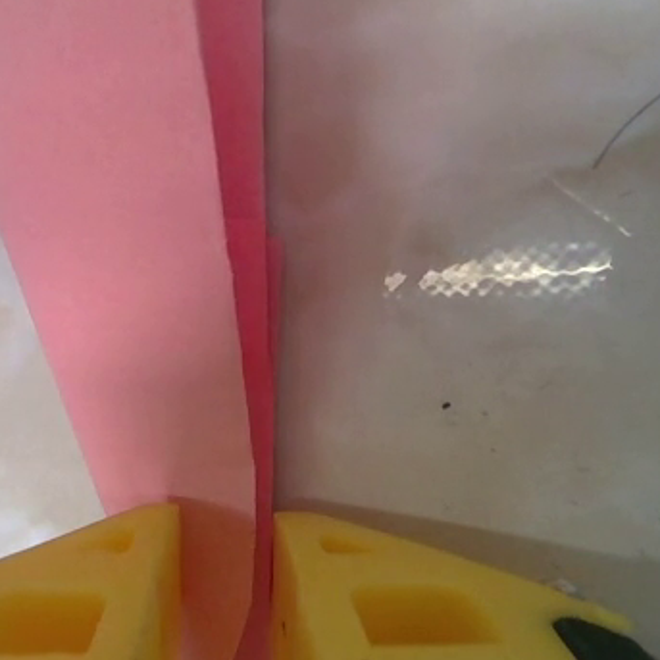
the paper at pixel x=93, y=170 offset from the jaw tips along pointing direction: 2.2 centimetres
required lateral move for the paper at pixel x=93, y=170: Left
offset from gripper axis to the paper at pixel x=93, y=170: 1.8 centimetres to the left and 4.0 centimetres up
